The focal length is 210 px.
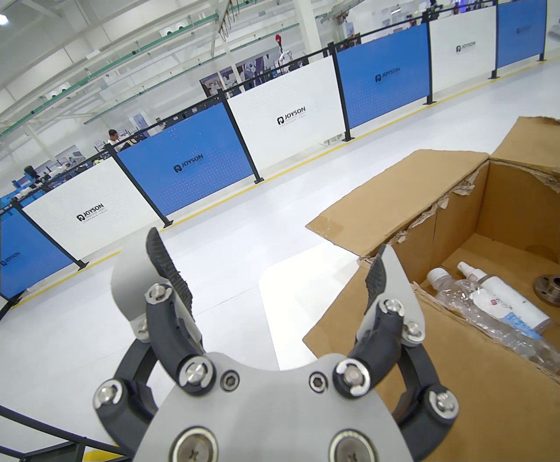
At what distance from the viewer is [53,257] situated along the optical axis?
2785mm

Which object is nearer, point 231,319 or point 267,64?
point 231,319

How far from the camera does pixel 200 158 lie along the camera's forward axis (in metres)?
2.606

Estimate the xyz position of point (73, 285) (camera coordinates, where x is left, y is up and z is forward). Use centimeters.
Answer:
(252.2, -63.8, 251.8)

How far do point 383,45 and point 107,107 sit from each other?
9.202 m

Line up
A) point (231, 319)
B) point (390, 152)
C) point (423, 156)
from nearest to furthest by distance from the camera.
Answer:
point (423, 156)
point (231, 319)
point (390, 152)

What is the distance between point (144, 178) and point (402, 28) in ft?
13.297

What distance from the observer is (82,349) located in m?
1.602

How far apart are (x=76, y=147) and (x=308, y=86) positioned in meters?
9.523

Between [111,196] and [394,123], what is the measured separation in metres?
3.891

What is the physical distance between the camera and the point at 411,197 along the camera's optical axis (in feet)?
1.100

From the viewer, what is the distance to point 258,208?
2.297 meters

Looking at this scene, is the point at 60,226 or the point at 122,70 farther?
the point at 122,70

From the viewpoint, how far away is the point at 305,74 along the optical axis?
7.942 feet

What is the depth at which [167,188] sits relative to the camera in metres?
2.692

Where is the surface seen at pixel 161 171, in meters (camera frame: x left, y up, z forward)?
(1.388, 0.803, 2.577)

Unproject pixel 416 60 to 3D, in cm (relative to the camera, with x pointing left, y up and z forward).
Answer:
(-193.7, 235.5, 260.7)

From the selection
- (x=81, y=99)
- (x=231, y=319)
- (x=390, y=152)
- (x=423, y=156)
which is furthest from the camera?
(x=81, y=99)

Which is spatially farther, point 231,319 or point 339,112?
point 339,112

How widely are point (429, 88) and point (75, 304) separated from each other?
531.8cm

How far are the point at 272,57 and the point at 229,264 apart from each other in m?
9.427

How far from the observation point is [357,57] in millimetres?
2460

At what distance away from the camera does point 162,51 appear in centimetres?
695.1
